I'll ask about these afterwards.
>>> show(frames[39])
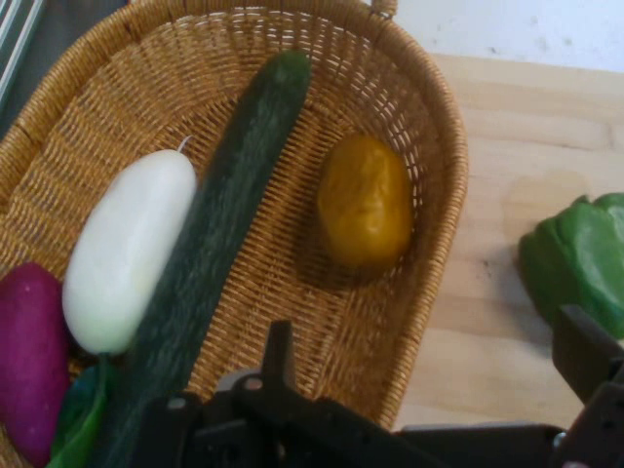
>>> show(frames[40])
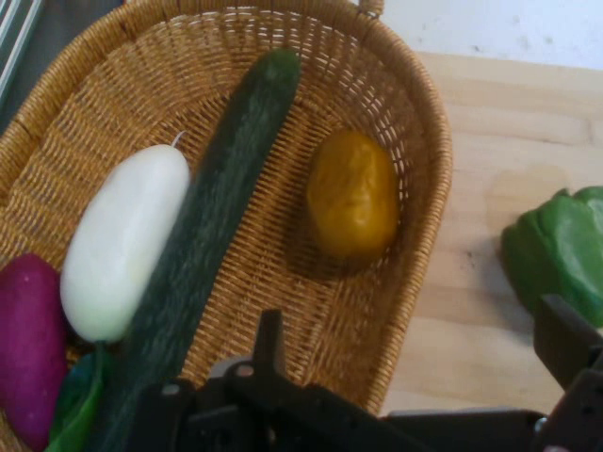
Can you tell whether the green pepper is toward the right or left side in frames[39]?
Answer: Left.
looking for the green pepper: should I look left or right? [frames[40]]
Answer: Left.
